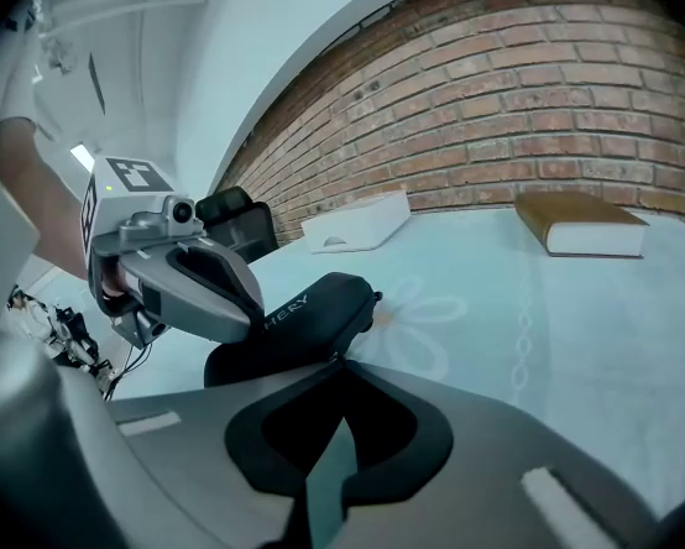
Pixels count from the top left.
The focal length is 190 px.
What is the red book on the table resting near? The book is brown, near the brick wall.
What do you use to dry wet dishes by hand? A dish towel.
The case at (x=304, y=315) is how far from the camera (centimetres)? About 13.9 cm
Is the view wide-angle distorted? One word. Yes
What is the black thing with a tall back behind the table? An office chair.
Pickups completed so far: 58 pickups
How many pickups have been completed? 58 pickups have been completed so far.
